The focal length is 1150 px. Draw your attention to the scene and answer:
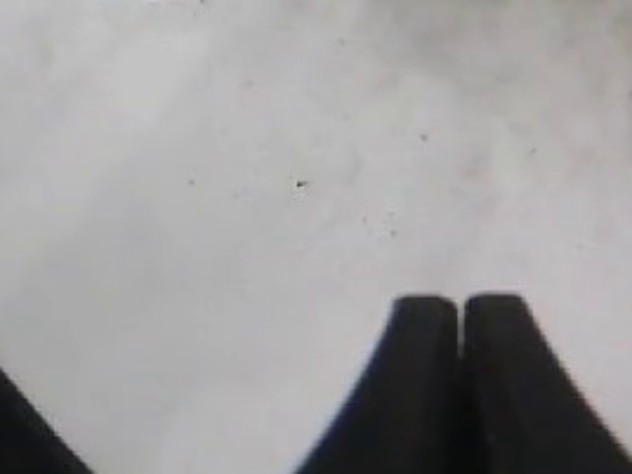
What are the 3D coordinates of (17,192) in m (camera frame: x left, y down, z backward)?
(0.110, -0.018, -0.451)

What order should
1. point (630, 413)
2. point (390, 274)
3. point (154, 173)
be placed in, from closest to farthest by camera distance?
point (630, 413), point (390, 274), point (154, 173)

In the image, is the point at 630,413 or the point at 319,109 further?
the point at 319,109

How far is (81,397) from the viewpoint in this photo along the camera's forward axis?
0.431 meters

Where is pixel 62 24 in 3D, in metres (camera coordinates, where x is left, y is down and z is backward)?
(0.095, -0.080, -0.444)

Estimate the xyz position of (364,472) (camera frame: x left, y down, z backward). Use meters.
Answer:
(-0.004, 0.016, -0.086)

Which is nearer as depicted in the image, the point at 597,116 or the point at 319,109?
the point at 597,116

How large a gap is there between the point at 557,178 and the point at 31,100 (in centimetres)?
21.0

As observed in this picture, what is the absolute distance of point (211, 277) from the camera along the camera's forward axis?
0.405 m

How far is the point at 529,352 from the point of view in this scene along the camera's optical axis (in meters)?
0.103

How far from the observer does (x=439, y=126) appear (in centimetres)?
36.4

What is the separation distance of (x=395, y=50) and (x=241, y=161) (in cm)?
6.7

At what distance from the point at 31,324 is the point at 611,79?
0.755 feet

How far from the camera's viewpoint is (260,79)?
39.8 centimetres

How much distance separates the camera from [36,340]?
44.3cm

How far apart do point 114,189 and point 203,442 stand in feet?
0.308

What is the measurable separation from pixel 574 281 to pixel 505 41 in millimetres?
77

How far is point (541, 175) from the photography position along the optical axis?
346 mm

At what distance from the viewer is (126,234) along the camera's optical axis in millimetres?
424

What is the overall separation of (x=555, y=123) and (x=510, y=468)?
27.0 cm

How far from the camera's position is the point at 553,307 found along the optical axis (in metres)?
0.344

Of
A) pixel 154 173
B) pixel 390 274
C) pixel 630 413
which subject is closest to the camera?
pixel 630 413
